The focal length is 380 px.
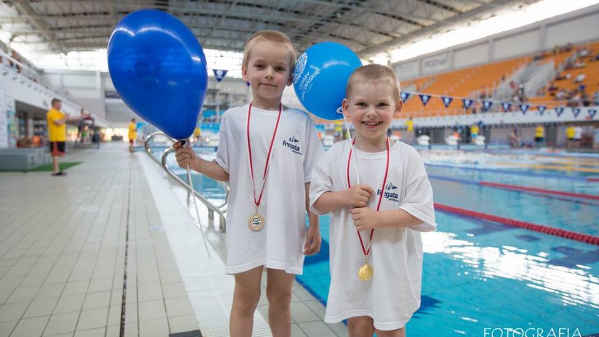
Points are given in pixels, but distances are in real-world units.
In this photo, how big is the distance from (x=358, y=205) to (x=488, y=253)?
287 cm

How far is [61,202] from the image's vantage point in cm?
534

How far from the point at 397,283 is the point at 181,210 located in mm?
4123

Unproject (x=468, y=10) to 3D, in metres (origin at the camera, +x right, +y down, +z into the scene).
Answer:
(8.29, -7.71, 18.44)

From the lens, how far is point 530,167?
1095 centimetres

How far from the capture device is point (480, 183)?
26.1 feet

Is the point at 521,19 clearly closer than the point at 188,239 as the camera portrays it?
No

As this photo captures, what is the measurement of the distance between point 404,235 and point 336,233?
9.5 inches

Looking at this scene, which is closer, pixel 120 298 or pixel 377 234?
pixel 377 234

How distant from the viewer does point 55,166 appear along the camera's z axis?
8.28 meters

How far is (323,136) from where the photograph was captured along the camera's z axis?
21859 mm

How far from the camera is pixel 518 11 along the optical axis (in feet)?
58.5

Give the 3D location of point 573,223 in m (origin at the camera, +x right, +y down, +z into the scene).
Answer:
(3.41, 0.68, 4.68)

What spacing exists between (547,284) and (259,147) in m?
2.57

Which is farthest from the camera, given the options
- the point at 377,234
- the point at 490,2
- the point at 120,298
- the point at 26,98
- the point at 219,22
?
the point at 219,22

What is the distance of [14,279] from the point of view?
260cm

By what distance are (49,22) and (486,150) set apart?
80.1 ft

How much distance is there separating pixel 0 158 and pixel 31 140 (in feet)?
24.7

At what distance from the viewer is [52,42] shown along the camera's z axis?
24.3m

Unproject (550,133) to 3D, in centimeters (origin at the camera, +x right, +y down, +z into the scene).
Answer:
(1396, -192, 2094)

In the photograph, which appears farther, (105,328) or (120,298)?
(120,298)

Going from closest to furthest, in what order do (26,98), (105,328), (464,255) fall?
(105,328) → (464,255) → (26,98)

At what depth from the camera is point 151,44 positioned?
1315 millimetres
